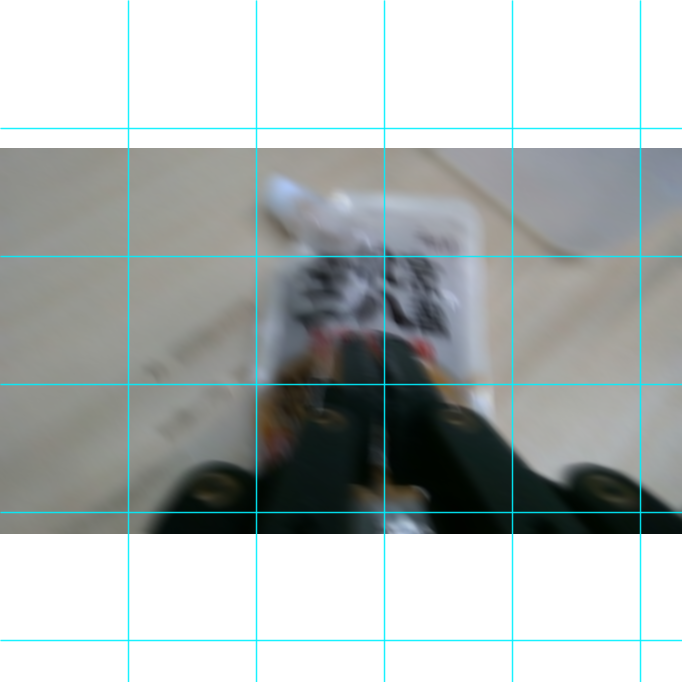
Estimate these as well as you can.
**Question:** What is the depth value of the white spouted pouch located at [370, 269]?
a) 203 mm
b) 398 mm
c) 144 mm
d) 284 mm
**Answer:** c

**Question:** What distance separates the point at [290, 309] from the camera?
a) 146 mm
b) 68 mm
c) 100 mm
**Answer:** a

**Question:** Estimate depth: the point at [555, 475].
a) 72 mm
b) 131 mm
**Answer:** b

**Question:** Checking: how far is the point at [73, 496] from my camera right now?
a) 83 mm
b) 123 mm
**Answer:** b

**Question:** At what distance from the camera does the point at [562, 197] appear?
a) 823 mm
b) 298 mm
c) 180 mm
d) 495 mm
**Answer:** c

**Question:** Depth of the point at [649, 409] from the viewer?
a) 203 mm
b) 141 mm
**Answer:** b

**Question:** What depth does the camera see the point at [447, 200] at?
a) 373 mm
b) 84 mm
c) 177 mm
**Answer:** c

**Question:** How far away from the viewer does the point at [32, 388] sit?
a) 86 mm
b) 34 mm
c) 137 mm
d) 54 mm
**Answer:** c

